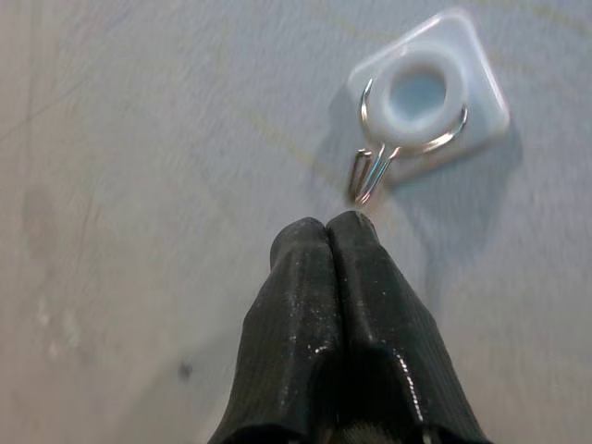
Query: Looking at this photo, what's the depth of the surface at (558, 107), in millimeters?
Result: Looks like 100 mm.
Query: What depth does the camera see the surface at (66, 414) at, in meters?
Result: Somewhere near 0.253 m.
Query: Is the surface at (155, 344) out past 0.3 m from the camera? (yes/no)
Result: no
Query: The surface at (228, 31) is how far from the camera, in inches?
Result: About 6.3 in from the camera.
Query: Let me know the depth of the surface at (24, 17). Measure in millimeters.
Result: 253 mm, roughly.
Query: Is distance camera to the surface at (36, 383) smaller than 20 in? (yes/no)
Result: yes
